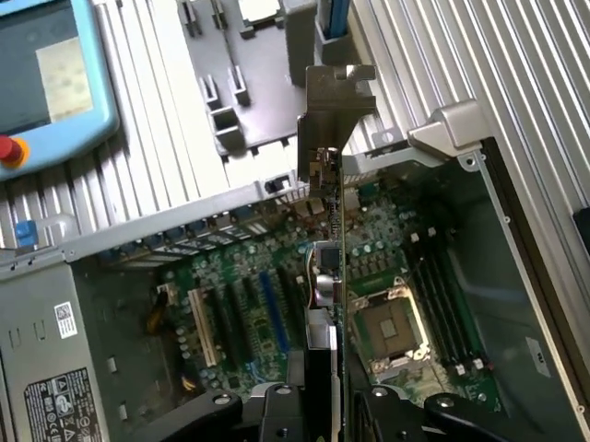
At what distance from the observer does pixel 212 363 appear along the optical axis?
1.303 feet

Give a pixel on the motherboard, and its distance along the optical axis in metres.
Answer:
(388,248), 0.415 metres

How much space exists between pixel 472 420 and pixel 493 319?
302 millimetres

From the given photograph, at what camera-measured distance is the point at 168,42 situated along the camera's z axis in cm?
48.2

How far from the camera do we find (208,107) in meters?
0.448

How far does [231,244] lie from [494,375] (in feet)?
1.057

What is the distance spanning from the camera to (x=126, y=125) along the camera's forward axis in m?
0.467

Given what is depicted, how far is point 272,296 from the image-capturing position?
0.413 m

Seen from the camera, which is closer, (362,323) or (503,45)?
(362,323)

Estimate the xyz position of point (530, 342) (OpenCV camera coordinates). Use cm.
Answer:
(18.6, 9.2, 28.2)

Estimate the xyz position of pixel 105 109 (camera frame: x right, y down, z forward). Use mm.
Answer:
(-225, -139, 429)

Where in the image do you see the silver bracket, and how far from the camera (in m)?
(337,102), 0.120 m

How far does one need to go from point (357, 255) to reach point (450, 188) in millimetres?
124

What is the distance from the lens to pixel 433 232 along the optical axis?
1.309ft

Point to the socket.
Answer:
(392, 328)

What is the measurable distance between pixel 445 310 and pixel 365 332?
0.304 ft

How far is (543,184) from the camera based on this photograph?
43.4cm

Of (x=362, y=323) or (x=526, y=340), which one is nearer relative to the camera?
(x=526, y=340)

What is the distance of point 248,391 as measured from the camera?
15.81 inches

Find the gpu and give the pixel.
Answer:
(324, 277)
